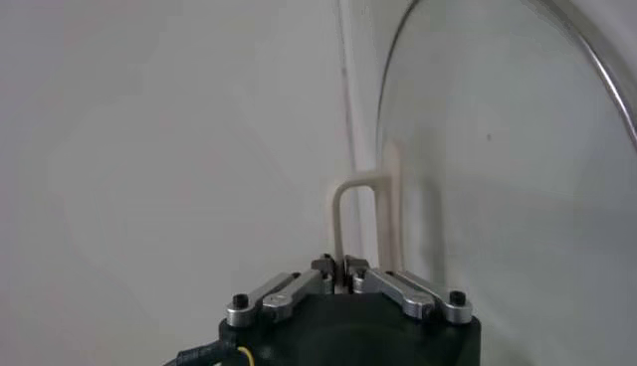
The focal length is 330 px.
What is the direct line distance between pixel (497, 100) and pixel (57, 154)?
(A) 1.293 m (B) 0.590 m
(B) 0.590 m
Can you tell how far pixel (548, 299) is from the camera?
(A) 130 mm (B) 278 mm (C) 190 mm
(A) 130 mm
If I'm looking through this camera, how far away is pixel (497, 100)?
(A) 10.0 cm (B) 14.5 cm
(B) 14.5 cm
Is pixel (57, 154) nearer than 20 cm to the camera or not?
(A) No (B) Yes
(A) No
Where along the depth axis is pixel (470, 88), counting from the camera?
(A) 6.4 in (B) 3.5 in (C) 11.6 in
(A) 6.4 in
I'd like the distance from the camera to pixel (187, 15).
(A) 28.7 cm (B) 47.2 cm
(B) 47.2 cm
